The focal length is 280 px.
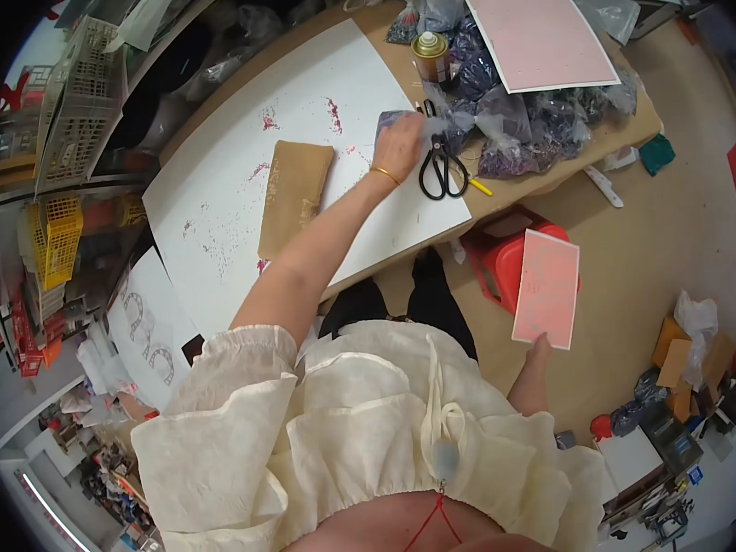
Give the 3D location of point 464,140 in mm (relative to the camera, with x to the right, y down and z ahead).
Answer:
(189, -274, 495)

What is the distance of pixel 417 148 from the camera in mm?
444

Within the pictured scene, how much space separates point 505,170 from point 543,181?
11.2 centimetres

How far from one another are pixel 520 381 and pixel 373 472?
487 mm

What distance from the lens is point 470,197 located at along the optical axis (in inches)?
21.41

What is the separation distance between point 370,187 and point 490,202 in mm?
280

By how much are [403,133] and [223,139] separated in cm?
50.8

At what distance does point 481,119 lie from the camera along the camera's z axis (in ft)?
1.35

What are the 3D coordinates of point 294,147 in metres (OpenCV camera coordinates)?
(-0.165, -0.284, 0.563)

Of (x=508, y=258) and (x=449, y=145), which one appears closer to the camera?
(x=449, y=145)

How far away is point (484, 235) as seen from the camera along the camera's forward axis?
1.06 m

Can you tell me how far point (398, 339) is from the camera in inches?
12.73

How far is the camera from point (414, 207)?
0.57m

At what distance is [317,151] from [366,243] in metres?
0.23

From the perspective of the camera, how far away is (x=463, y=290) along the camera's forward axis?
129.9 cm

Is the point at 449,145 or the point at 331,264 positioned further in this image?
the point at 449,145

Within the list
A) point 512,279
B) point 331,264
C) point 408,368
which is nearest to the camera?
point 408,368

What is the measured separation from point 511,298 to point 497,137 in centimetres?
56.5

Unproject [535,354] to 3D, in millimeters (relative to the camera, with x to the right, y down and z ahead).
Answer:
(404, 190, 578)

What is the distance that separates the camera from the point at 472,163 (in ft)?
1.73

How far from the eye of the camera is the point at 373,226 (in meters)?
0.60

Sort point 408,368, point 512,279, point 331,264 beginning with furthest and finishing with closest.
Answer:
1. point 512,279
2. point 331,264
3. point 408,368
